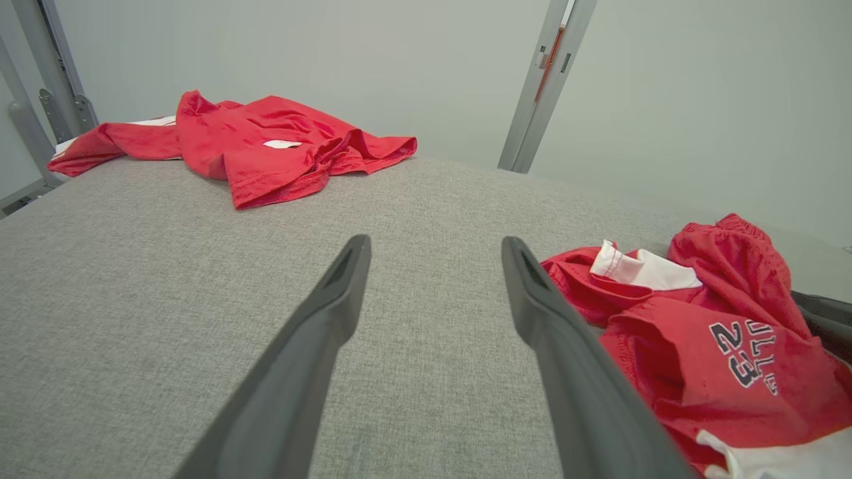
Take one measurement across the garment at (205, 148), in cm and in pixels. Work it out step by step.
True size ≈ 33.2 cm
Opposite edges: (75, 138), (395, 163)
Size in pixels = √((395 − 75)² + (163 − 138)²) = 321 px
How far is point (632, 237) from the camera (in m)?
0.335
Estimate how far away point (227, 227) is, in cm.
25.0
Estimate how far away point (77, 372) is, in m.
0.154
